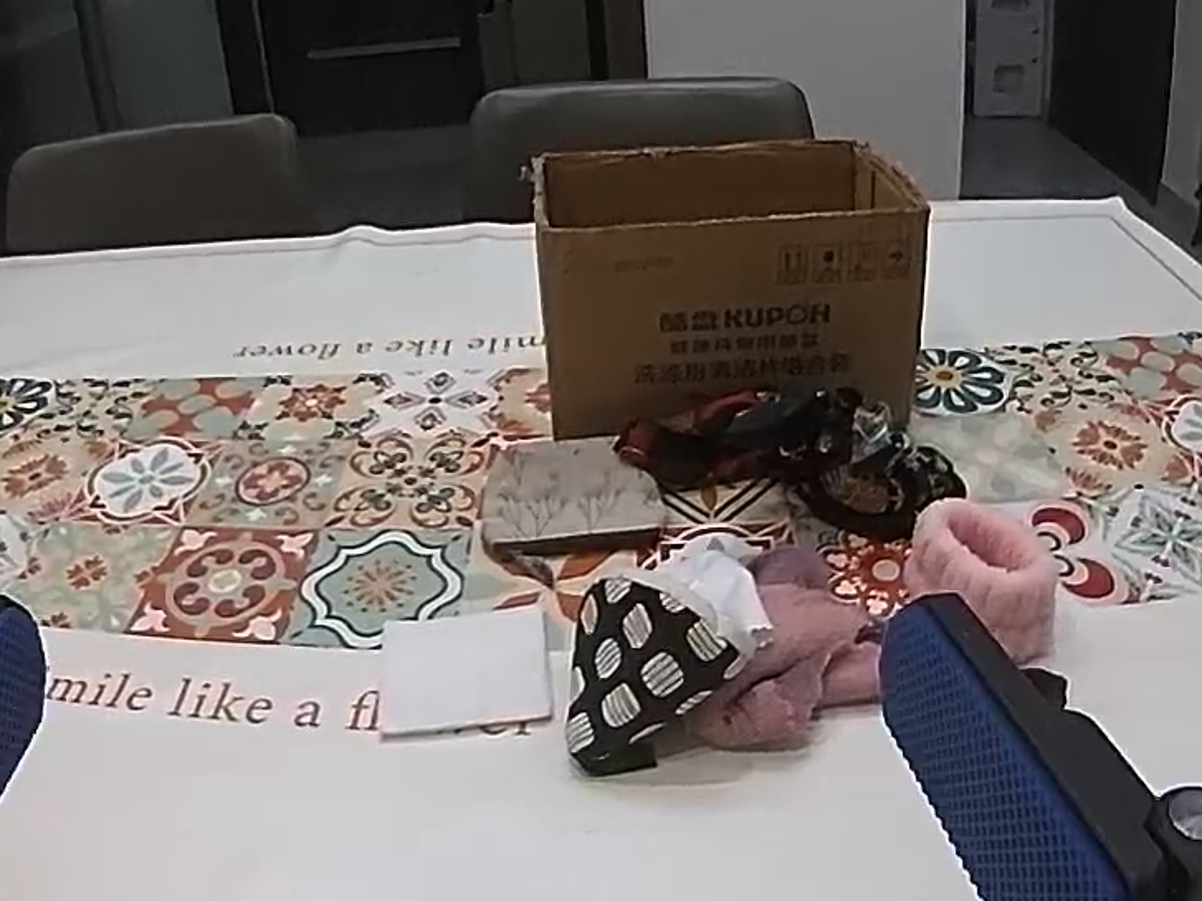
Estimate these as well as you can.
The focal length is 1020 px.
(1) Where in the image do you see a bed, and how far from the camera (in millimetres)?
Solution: I can't see the bed here.
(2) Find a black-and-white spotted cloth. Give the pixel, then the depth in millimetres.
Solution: [635, 670], 395 mm
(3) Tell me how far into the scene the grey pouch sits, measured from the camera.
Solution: 565 mm
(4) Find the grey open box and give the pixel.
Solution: I can't spot any grey open box.
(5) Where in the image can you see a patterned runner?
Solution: [177, 496]
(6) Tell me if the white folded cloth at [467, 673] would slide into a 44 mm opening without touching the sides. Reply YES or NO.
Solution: NO
